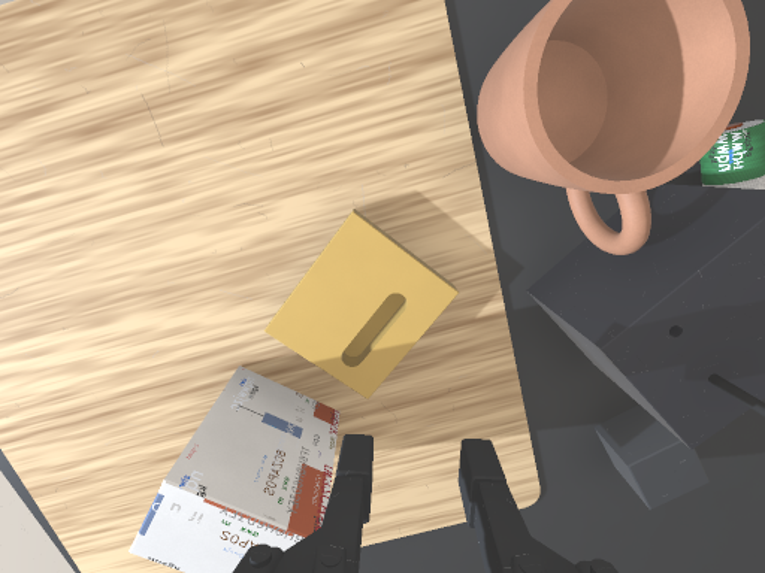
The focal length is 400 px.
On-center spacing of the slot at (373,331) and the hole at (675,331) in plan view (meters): 0.12
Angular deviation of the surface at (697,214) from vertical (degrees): 0
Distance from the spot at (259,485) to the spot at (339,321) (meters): 0.09
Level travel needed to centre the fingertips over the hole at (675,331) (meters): 0.11
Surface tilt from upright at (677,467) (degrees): 90
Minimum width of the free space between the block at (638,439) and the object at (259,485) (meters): 0.16
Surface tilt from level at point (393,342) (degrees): 0
